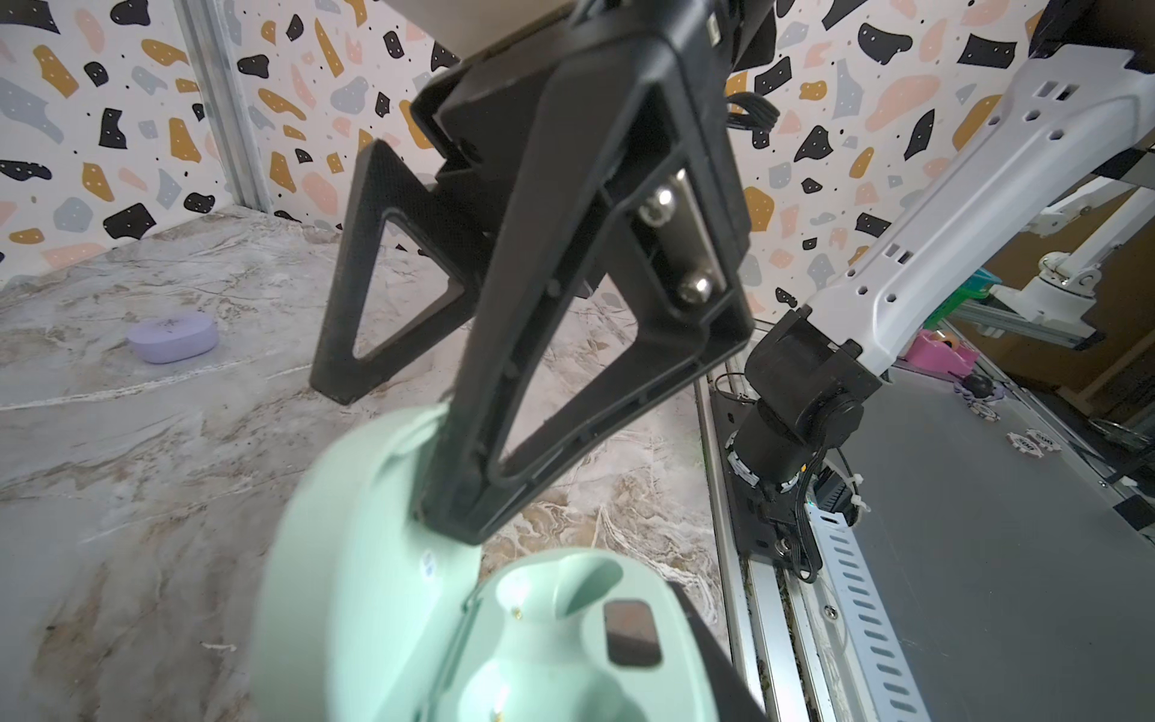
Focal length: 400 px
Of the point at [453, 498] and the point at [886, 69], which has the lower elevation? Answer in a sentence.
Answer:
It's the point at [453, 498].
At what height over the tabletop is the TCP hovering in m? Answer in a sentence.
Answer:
The drop is 0.189 m.
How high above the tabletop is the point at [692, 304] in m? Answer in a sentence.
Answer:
Its height is 0.248 m.
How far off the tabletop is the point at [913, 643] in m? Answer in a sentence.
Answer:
Its height is 0.000 m.
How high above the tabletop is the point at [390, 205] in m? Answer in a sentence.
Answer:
It's 0.233 m up.
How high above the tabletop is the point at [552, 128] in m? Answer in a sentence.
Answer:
Its height is 0.274 m.
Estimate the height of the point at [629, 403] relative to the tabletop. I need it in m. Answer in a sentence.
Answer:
It's 0.228 m up.
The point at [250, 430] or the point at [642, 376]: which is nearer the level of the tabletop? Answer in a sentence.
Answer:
It's the point at [250, 430].
